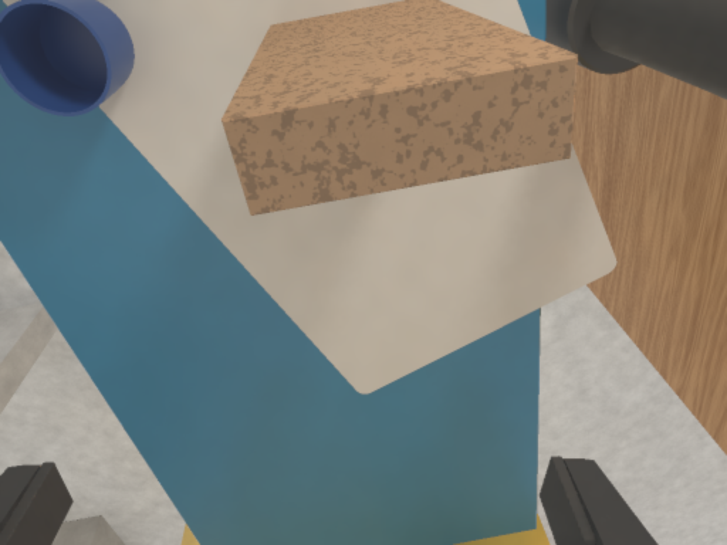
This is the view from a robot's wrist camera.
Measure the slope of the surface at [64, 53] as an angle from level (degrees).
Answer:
0
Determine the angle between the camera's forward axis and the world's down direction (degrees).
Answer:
33
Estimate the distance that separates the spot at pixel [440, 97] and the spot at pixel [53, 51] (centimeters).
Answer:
35.1
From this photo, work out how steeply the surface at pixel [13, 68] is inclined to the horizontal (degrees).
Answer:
89
